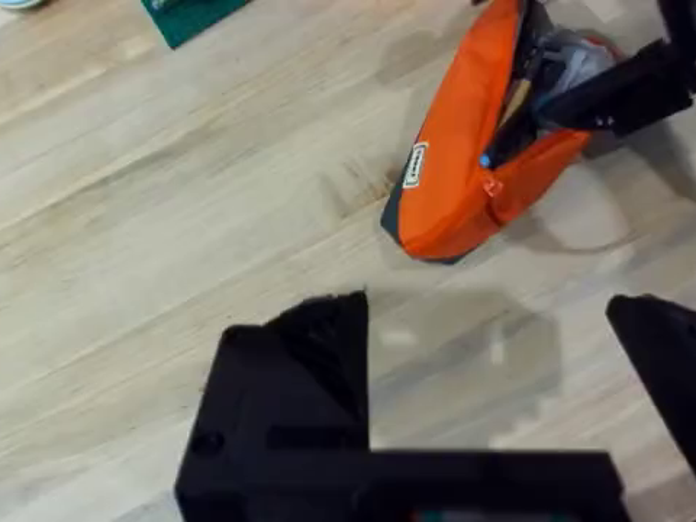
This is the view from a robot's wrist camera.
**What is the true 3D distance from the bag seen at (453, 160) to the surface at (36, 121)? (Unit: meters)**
0.389 m

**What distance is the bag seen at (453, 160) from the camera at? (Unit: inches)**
15.3 in

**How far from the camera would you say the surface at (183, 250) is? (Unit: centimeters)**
47.9 cm

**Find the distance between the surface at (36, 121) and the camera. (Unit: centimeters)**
50.4 cm

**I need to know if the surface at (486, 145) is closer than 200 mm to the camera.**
No

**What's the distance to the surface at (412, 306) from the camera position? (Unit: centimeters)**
45.7 cm

